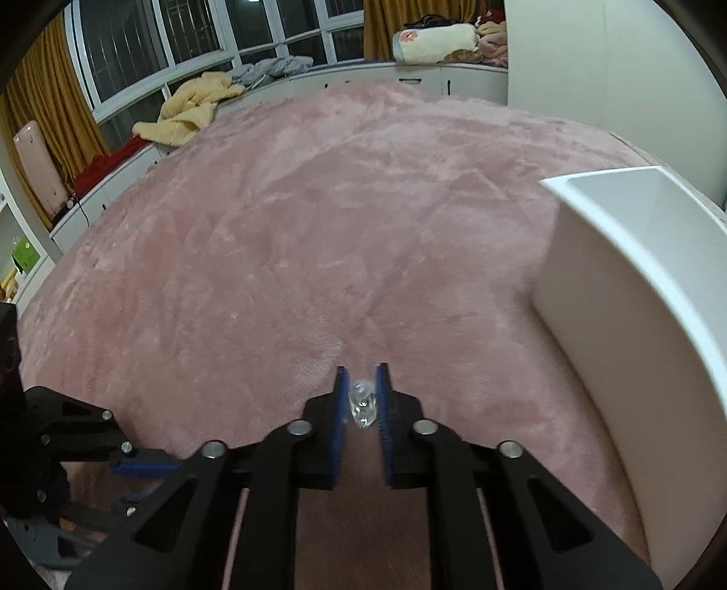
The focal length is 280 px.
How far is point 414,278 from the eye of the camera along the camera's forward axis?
19.2 cm

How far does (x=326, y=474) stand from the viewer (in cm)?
6.1

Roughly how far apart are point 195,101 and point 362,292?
1656mm

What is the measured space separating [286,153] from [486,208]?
0.821 feet

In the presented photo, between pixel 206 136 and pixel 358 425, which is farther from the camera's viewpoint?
pixel 206 136

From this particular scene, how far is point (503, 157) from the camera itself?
11.24 inches

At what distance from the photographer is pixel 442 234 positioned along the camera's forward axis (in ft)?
0.699

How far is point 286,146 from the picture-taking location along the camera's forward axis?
31.4 cm

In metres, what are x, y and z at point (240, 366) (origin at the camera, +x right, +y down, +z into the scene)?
(-0.076, 0.040, 0.158)

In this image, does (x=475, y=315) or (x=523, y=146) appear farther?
(x=523, y=146)

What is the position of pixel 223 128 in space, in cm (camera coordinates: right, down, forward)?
(-41.7, -51.7, 63.8)

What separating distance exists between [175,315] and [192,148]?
69.1cm

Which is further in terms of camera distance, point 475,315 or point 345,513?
point 475,315

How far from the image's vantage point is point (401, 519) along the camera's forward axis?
105 millimetres

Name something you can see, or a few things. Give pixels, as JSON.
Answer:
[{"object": "white open box", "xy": [614, 295]}, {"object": "window ledge", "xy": [270, 92]}]

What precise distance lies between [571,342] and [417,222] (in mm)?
153

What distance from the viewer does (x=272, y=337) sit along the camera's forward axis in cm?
16.9

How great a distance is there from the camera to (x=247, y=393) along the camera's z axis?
0.151 meters
